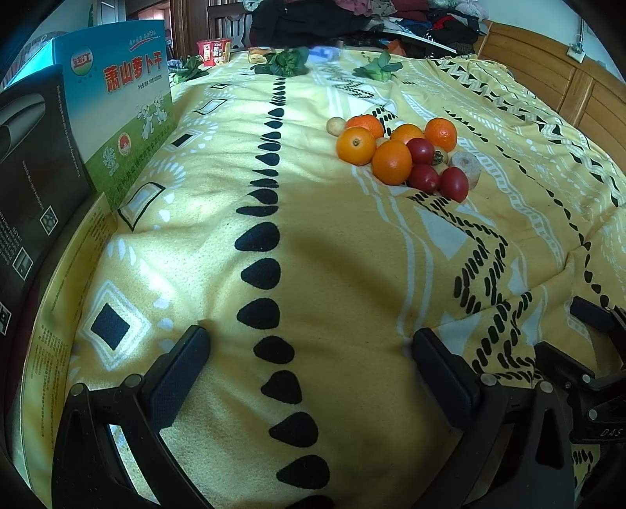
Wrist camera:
Pixel 208,136 sits deeper in the scene than pixel 259,443, by 127 millimetres.
Taking pixel 360,237 as the reference, pixel 177,92 is farther away by 200 millimetres.
Between pixel 259,443 and pixel 223,166, the distance is 167 millimetres.
Pixel 291,335 is at a depth of 89 millimetres.
Relative to the camera, pixel 141,274 sits at a depth of 99 millimetres.
A string stretched from pixel 291,335 to pixel 141,274 would measure 81 millimetres.
In camera coordinates, pixel 223,166 has a depth of 158 millimetres.
The estimated distance from pixel 177,92 to pixel 208,136 is 277 millimetres.
